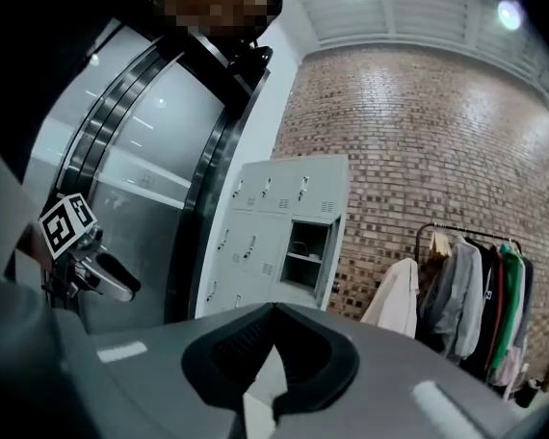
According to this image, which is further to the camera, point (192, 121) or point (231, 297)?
point (192, 121)

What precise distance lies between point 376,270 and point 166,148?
1866 millimetres

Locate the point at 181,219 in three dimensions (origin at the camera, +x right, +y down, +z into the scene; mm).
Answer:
(-785, -3, 1113)

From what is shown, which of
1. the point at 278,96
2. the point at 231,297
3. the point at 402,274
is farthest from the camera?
the point at 278,96

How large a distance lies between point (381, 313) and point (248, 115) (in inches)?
75.40

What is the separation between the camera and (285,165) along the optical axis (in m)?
1.045

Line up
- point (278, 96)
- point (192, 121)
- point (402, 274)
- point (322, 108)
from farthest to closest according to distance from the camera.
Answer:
1. point (278, 96)
2. point (322, 108)
3. point (192, 121)
4. point (402, 274)

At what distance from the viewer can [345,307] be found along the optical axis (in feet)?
3.076

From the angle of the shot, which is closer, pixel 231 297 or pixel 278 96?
pixel 231 297

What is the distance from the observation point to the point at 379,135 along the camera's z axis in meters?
1.141

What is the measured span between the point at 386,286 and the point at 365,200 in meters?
0.687

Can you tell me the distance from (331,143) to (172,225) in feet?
5.516

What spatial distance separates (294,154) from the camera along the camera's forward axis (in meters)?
1.565

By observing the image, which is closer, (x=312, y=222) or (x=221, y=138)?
(x=312, y=222)

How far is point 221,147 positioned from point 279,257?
1110 mm

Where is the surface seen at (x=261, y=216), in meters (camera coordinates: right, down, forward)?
(-0.092, -0.024, 1.027)

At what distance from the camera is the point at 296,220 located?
0.890 m

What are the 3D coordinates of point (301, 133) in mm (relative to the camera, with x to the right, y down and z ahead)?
(325, -1038, 1602)

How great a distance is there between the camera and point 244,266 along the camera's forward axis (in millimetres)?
988

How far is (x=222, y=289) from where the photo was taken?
1.030 meters

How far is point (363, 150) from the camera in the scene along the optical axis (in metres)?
1.186

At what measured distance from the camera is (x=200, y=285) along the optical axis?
107.3 cm

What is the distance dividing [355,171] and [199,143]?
1.427 m
